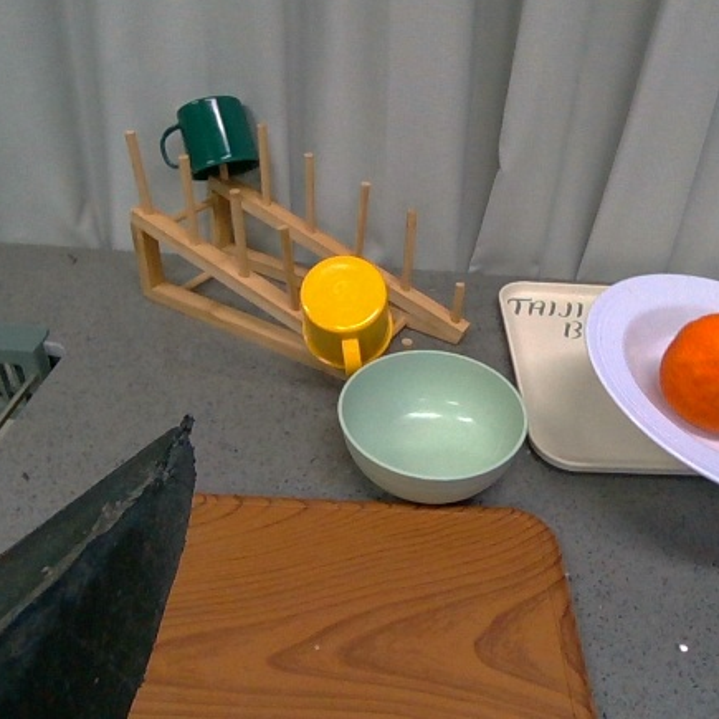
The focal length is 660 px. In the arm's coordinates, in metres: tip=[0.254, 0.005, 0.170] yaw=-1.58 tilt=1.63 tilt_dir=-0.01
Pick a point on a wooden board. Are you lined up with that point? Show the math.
Wooden board: at (371, 614)
Spot straight below the gripper: below the image
Gap right in the image ≈ -0.022 m
Gap up in the image ≈ 0.191 m
Image right, in the arm's axes = (cos(yaw), sin(yaw)) = (cos(-1.58), sin(-1.58)) = (-0.009, -1.000)
Image up, in the arm's axes = (-sin(yaw), cos(yaw)) = (1.000, -0.009)
Move = gap right × image right + gap up × image up = -0.022 × (-0.009, -1.000) + 0.191 × (1.000, -0.009) = (0.191, 0.020) m
Goal = tip + move = (0.254, 0.005) + (0.191, 0.020) = (0.445, 0.025) m
Distance to move = √(0.191² + 0.020²) = 0.192 m
Lined up (within 0.02 m)? 0.192 ≥ 0.02, so no
